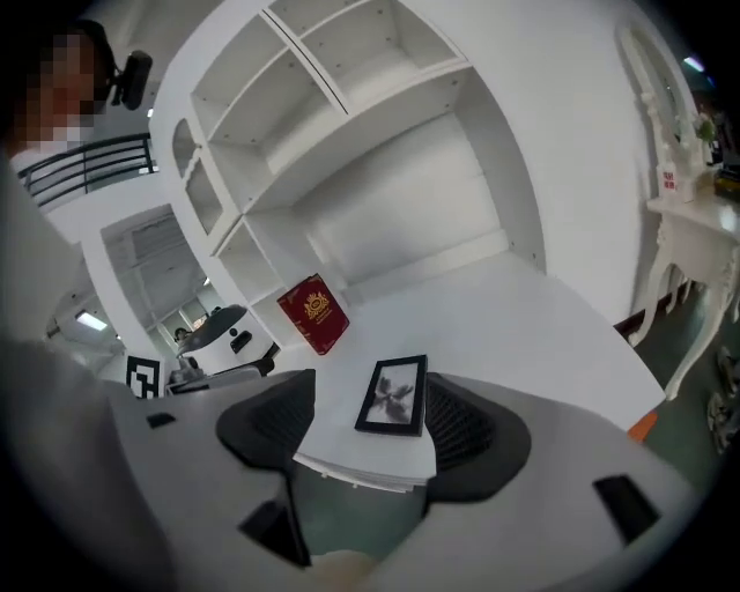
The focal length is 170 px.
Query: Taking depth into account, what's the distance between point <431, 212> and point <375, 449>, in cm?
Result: 66.2 cm.
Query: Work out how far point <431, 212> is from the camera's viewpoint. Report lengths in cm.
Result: 56.4 cm.
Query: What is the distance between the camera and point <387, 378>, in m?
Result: 0.321 m.
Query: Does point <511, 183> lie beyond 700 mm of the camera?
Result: No.
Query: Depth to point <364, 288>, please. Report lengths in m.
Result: 0.729 m.
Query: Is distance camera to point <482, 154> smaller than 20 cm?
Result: No.
